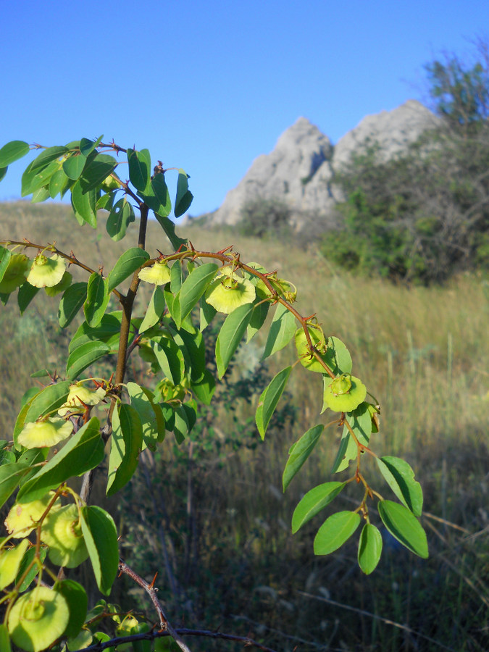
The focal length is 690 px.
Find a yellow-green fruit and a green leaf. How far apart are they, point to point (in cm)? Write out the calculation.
Yellow-green fruit: at (64, 537), depth: about 27.0 cm
Green leaf: at (101, 545), depth: about 25.9 cm
Difference in the image plane: about 1.6 cm
Depth difference = 27.0 - 25.9 = 1.1 cm
Total distance = sqrt(difference in the image plane^2 + depth difference^2) = sqrt(1.6^2 + 1.1^2) = 1.9 cm
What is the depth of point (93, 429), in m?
0.27
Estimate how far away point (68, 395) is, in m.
0.31
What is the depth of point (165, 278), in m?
0.32
